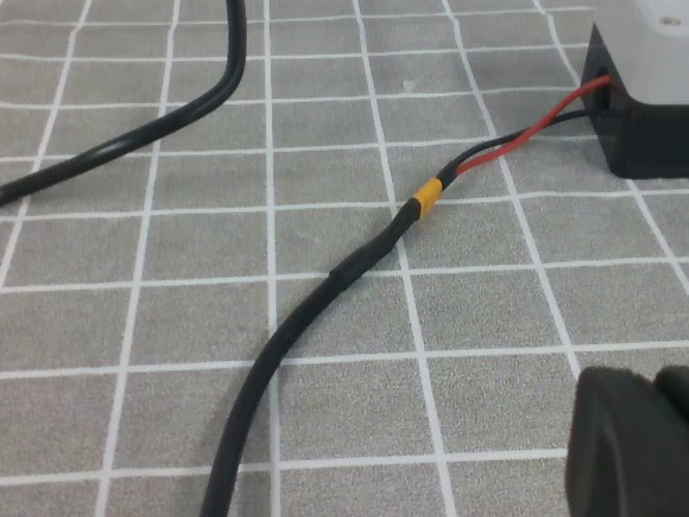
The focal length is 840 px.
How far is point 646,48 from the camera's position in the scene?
0.32m

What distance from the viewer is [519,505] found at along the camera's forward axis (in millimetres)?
241

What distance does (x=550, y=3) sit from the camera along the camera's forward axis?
46.1cm

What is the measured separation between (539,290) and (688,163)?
9.3 centimetres

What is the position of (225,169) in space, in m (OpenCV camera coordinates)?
(-0.050, -0.038, 0.356)

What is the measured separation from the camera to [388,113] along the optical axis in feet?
1.26

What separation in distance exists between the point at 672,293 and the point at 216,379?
0.526 feet

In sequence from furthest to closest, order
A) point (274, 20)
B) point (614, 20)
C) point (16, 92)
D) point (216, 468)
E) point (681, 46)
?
point (274, 20), point (16, 92), point (614, 20), point (681, 46), point (216, 468)

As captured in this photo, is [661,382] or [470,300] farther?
[470,300]

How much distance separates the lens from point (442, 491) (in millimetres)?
244

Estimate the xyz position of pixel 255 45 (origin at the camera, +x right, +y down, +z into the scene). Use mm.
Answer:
(-45, -109, 431)

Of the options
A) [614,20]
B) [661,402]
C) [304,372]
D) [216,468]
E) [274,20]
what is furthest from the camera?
[274,20]

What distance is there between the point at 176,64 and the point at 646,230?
0.771 ft

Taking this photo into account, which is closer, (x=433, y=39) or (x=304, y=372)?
(x=304, y=372)

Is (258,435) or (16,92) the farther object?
(16,92)

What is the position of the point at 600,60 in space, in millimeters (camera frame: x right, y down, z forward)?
(108, -84, 365)

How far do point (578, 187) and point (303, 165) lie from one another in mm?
113

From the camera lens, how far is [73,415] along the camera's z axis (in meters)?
0.26

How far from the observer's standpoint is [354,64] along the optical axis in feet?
1.36

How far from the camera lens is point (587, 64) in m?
0.39

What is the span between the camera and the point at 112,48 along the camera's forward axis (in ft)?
1.42

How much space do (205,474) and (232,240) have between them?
0.338 ft

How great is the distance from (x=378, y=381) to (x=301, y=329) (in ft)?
0.10
